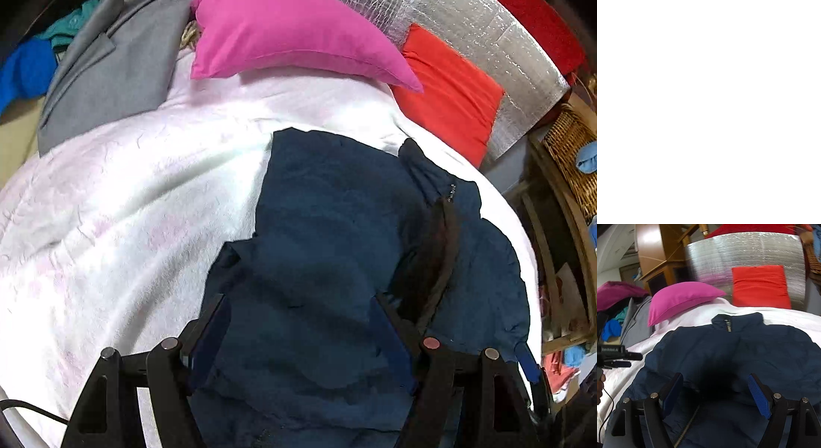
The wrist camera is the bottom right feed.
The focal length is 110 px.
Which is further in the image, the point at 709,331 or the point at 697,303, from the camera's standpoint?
the point at 697,303

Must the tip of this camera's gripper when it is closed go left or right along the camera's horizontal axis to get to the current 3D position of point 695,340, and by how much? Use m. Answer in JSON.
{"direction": "left", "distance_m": 0.033}

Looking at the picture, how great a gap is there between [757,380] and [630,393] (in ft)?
1.012

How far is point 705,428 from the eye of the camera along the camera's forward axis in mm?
117

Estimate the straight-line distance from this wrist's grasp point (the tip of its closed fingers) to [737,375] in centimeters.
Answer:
5.6

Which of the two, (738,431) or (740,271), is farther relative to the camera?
(740,271)

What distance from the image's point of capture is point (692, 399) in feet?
0.555

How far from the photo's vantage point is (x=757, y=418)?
0.108 metres

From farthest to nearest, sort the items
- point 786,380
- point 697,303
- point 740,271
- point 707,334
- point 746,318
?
point 740,271 > point 697,303 > point 746,318 > point 707,334 > point 786,380

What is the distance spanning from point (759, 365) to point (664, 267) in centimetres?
92.4

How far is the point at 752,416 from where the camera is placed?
11.4 cm

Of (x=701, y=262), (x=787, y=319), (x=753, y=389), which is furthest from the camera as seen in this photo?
(x=701, y=262)

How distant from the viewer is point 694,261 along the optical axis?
2.509 feet

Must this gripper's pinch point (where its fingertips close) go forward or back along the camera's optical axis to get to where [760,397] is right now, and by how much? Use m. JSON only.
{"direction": "back", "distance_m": 0.055}

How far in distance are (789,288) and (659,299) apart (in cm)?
88.5

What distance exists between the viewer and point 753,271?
1.978 feet

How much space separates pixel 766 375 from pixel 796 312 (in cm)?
49.7

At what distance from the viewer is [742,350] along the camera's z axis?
19.7 cm

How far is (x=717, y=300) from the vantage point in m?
0.552

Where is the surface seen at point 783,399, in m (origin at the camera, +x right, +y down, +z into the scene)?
(0.057, 0.047, 0.054)

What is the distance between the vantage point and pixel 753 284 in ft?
1.939

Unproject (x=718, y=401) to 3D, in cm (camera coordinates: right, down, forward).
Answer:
(1.6, 11.0, 15.4)

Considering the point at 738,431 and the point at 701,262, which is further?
the point at 701,262

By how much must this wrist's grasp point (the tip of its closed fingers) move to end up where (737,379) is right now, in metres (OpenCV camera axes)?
(0.039, 0.023, 0.033)

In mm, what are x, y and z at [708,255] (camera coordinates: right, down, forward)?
(-15, -677, 696)

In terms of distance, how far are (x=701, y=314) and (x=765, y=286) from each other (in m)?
0.447

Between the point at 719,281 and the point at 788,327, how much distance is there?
0.741 metres
